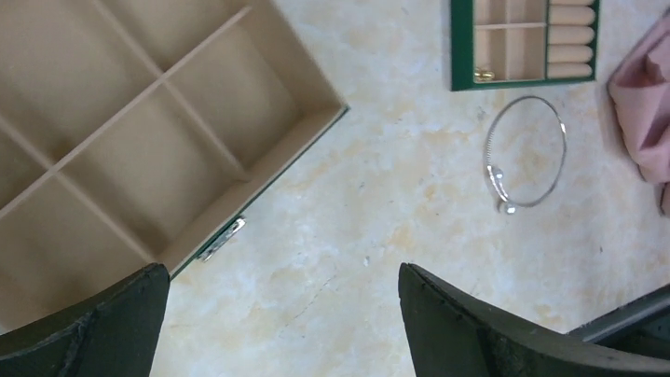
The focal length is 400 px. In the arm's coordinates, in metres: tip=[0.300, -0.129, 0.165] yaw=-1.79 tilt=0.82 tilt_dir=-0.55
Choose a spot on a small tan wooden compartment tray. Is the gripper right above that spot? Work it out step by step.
Small tan wooden compartment tray: pixel (73, 76)
Spot straight below the gripper: (227, 237)
Offset right in the image ≈ -0.086 m
Offset up in the image ≈ 0.097 m
Image right, in the arm's axes = (cos(yaw), sin(yaw)) = (cos(-1.79), sin(-1.79)) = (-0.217, -0.976)
Image up, in the arm's axes = (-sin(yaw), cos(yaw)) = (0.976, -0.217)
Move = offset right × image right + offset up × image up = -0.086 × (-0.217, -0.976) + 0.097 × (0.976, -0.217) = (0.113, 0.063) m
Goal = tip + move = (0.300, -0.129) + (0.113, 0.063) = (0.413, -0.066) m
Length of the move = √(0.113² + 0.063²) = 0.129 m
Lined up (within 0.02 m)? 0.129 ≥ 0.02, so no
